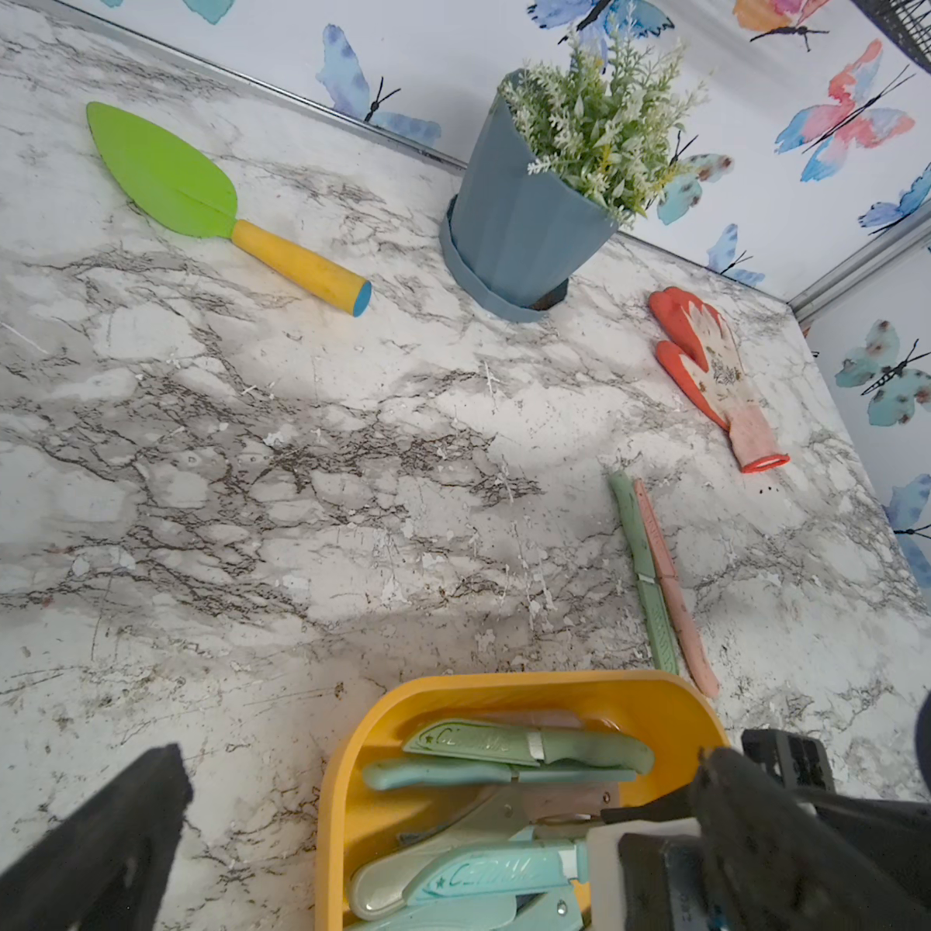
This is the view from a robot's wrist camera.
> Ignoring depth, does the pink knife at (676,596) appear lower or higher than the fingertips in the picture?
Higher.
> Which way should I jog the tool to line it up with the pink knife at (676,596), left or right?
Right.
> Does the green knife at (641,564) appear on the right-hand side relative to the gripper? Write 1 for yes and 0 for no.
1
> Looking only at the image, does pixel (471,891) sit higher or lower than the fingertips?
Lower.
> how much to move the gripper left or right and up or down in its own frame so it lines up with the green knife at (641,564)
16.9 cm to the right, then 16.2 cm down.
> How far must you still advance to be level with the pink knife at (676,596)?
About 27.2 cm.
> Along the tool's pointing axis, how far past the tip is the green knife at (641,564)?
About 28.2 cm.
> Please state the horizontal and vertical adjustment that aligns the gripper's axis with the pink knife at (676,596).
19.7 cm to the right, then 18.4 cm down.
